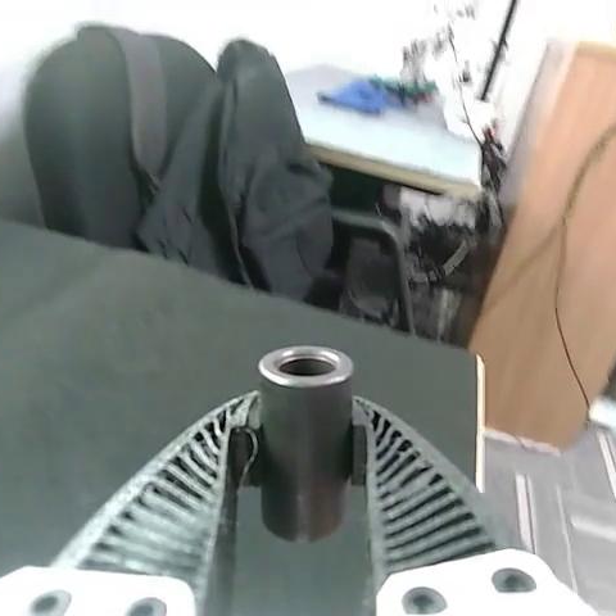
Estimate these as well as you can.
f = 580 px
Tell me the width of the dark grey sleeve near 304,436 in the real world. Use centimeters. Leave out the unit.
1.9

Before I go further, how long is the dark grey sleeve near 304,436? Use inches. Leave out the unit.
1.6

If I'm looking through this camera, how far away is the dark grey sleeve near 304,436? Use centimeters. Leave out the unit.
11.6

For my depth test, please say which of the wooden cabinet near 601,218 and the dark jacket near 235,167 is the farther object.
wooden cabinet

